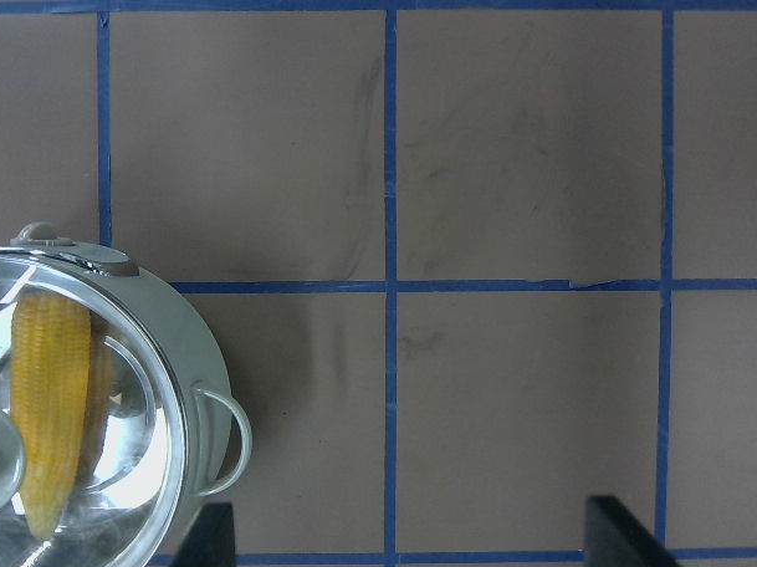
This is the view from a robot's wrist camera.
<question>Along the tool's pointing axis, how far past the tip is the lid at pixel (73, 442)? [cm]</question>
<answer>25 cm</answer>
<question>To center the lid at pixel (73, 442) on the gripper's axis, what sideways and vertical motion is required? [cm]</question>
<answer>left 22 cm / down 7 cm</answer>
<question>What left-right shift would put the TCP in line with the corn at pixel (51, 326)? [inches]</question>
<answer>left 9 in</answer>
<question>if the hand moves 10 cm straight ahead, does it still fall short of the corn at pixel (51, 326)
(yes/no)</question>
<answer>yes</answer>
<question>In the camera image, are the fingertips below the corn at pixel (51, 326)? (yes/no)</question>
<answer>yes</answer>
